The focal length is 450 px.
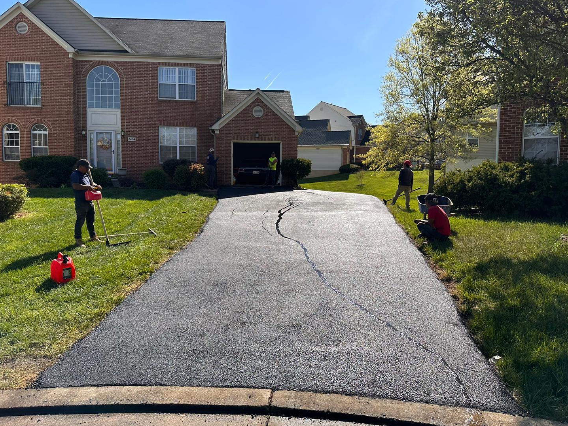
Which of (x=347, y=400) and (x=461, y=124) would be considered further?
(x=461, y=124)

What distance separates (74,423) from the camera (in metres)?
3.33

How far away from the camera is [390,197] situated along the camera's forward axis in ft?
70.6

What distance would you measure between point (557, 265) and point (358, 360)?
4432mm

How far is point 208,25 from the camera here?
81.3 ft

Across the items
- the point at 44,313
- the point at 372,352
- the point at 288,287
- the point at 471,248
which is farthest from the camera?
the point at 471,248

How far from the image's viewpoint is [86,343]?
453 cm

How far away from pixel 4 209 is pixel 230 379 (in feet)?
30.8

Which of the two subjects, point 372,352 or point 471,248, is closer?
point 372,352

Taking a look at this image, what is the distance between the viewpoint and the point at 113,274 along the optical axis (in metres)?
6.63

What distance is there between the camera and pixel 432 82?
58.7ft

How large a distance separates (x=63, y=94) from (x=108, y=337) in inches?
756

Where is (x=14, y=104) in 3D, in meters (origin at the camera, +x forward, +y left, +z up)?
(20.50, 12.57, 5.06)

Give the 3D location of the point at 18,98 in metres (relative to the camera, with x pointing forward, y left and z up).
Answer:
(20.52, 12.38, 5.35)

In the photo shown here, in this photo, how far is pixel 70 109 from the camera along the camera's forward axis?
20592 mm

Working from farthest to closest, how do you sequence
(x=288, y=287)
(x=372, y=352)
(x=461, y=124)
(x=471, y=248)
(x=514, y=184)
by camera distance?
(x=461, y=124)
(x=514, y=184)
(x=471, y=248)
(x=288, y=287)
(x=372, y=352)

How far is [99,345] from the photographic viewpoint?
447 centimetres

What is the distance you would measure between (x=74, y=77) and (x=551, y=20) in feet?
64.7

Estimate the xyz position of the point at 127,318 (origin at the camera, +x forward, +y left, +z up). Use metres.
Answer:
(5.14, 1.81, -1.22)

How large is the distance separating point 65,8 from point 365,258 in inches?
826

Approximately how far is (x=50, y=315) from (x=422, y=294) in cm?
465

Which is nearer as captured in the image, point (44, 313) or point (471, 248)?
point (44, 313)

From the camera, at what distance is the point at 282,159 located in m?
21.2
